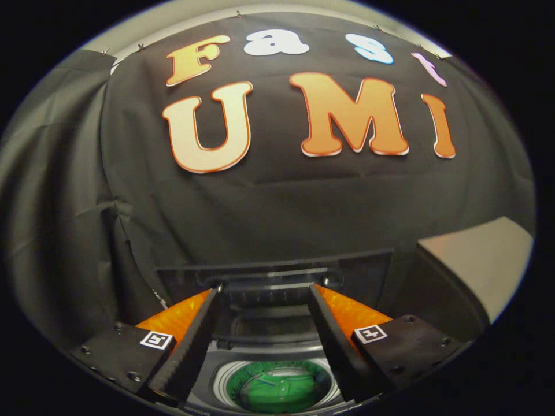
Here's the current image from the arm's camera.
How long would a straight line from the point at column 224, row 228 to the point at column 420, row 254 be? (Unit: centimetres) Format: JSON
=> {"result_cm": 57.8}
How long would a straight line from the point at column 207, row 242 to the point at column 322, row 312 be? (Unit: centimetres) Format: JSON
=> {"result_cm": 62.9}
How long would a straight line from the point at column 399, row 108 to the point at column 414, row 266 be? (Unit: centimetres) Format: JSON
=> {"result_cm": 59.5}
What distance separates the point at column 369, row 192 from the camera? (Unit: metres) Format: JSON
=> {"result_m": 0.564}
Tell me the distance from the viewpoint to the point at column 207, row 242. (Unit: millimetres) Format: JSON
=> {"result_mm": 653}
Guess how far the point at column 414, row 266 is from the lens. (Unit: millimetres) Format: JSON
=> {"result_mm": 263}
